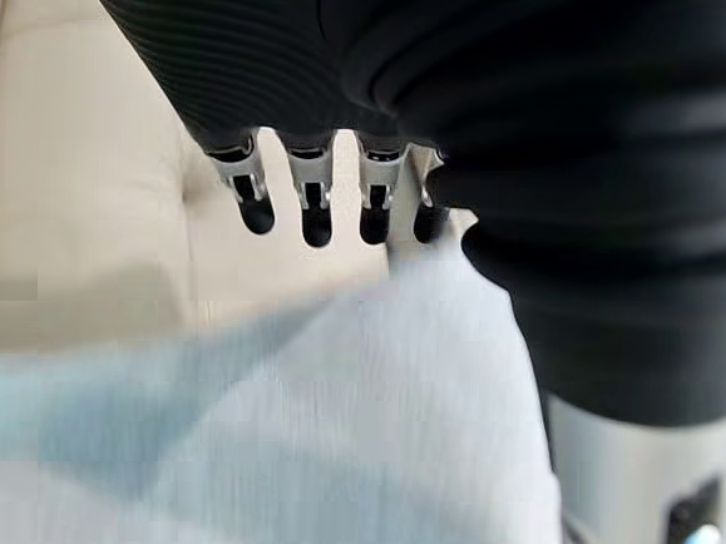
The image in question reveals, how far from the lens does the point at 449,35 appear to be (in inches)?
2.08

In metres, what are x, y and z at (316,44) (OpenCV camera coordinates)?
(-0.008, -0.037, 0.067)

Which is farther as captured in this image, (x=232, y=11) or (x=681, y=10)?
(x=232, y=11)

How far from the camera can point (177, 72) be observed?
3.13 inches

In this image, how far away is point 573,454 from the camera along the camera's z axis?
7.2cm

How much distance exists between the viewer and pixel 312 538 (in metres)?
0.111

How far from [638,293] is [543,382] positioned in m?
0.027

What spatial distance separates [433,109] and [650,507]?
3.12 inches

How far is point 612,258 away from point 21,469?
150 mm

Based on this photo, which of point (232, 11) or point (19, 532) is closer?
point (232, 11)

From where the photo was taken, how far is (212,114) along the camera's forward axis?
9.1 cm

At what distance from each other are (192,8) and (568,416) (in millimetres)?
94

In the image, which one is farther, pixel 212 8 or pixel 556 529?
pixel 556 529

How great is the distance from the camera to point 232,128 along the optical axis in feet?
0.314

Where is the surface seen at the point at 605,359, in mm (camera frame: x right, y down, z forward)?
(38, 14, 60)

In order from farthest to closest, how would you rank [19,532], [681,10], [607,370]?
[19,532] → [607,370] → [681,10]

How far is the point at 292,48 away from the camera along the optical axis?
7.0 cm

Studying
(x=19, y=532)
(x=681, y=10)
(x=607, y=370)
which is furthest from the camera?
(x=19, y=532)

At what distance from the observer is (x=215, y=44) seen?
2.78 inches

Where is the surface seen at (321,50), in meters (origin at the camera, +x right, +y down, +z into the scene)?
(-0.007, -0.036, 0.068)

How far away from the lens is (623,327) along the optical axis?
56 mm

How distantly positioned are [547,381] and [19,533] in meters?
0.135
